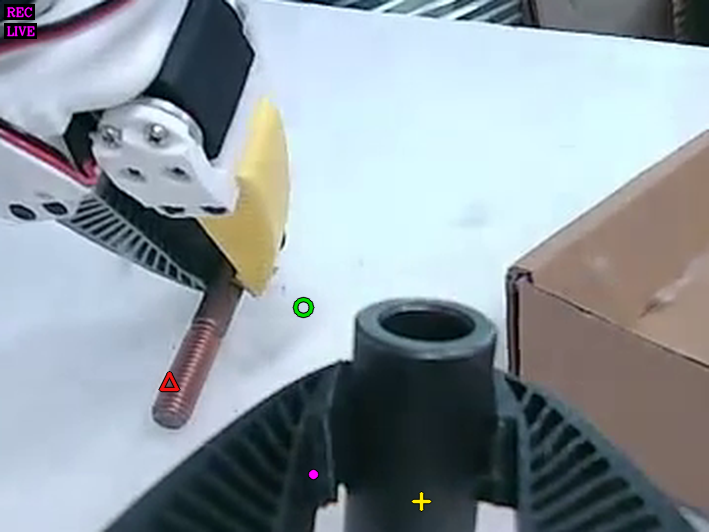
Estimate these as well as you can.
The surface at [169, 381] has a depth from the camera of 23.8 centimetres.
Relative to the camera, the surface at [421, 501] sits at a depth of 12.0 centimetres.
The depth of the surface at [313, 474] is 11.4 centimetres.
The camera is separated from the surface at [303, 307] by 27.9 centimetres.
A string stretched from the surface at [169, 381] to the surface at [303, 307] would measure 5.5 centimetres.
